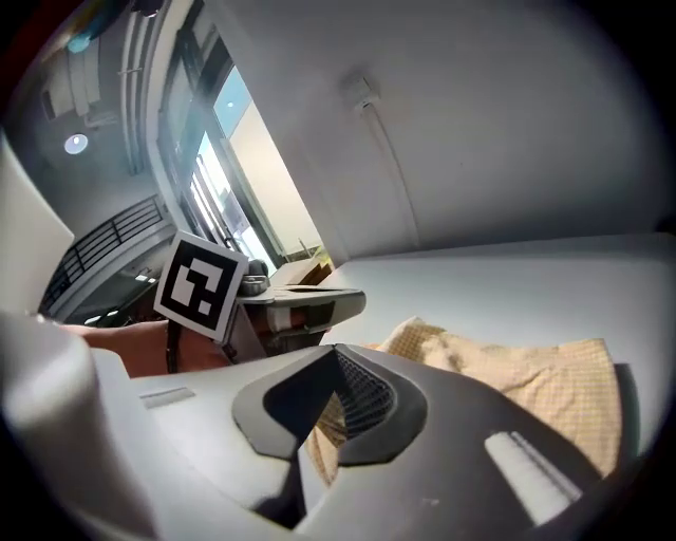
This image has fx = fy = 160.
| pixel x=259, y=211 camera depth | 135.9 cm |
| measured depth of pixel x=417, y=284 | 33.9 cm |
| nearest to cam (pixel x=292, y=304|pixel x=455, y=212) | Pixel x=292, y=304 |
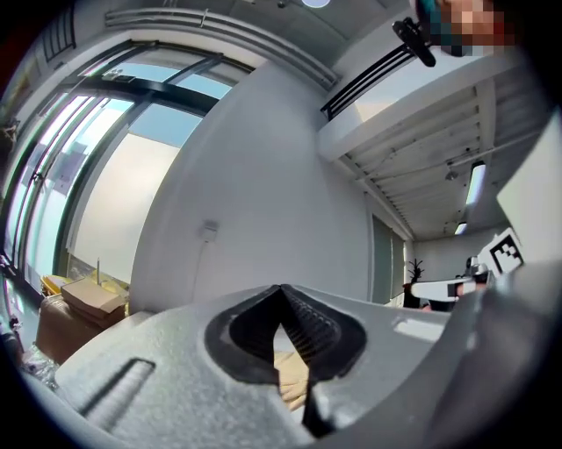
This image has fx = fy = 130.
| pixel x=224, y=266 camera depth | 73.3 cm |
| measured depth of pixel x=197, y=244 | 68.0 cm |
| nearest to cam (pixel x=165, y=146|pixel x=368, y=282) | Pixel x=165, y=146 |
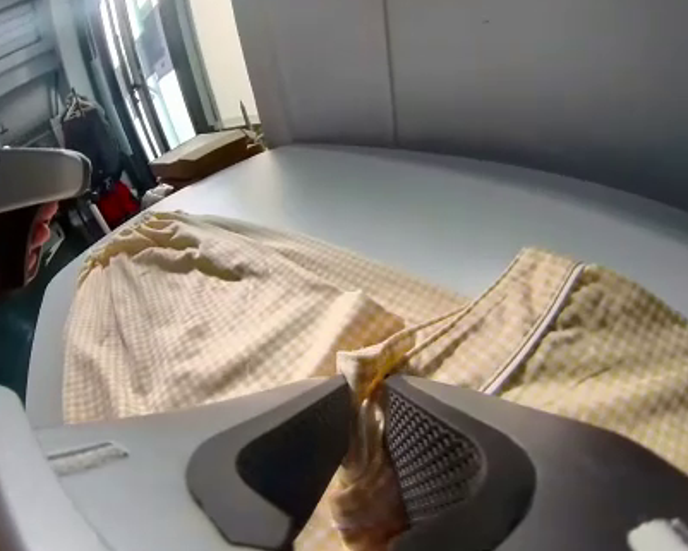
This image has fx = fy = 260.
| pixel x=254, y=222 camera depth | 30.9 cm |
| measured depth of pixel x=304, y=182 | 37.7 cm |
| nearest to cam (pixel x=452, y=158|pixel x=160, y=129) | Pixel x=452, y=158 |
